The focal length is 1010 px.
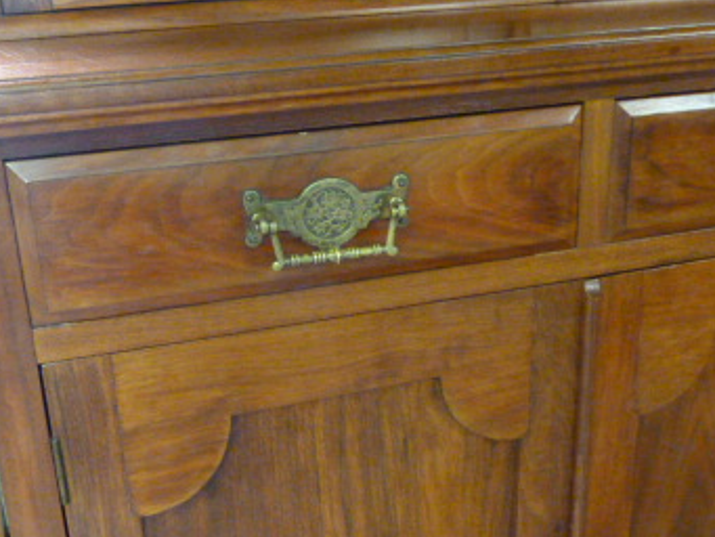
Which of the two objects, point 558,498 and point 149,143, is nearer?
point 149,143

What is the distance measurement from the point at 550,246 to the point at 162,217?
247 mm

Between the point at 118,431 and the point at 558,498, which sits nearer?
the point at 118,431

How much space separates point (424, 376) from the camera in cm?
65

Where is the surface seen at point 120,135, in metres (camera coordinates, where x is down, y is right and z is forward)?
(-0.07, -0.13, 0.55)

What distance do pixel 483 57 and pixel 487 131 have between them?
2.3 inches

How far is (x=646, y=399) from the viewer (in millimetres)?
717

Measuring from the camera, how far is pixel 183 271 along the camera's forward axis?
580 mm

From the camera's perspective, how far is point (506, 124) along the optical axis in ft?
2.00

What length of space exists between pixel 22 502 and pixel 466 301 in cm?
29

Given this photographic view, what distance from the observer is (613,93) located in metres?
0.63

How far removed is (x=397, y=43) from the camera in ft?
1.90

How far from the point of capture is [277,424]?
0.64 meters

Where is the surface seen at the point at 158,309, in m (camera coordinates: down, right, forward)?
(0.02, -0.11, 0.59)

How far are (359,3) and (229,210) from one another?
0.18m

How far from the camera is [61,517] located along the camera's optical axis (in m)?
0.62

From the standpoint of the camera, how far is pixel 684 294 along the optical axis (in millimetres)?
696

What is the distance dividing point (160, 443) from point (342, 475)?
0.41ft

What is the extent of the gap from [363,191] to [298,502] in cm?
21

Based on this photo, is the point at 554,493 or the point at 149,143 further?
the point at 554,493

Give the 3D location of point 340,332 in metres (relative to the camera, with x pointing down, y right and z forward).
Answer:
(0.04, -0.01, 0.62)
